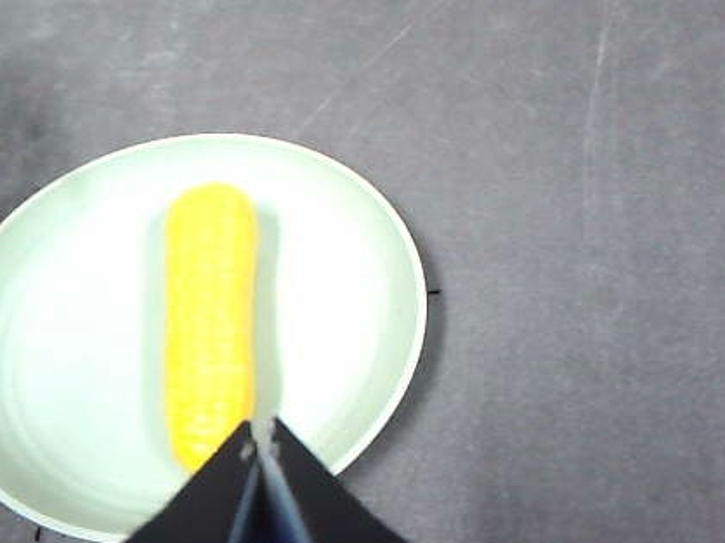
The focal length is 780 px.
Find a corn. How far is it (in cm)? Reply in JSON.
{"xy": [210, 229], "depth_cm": 32.5}
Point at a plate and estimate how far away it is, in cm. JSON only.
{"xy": [49, 347], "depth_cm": 34.1}
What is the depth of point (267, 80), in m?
0.441
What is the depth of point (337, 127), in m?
0.410
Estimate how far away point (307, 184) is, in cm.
36.4
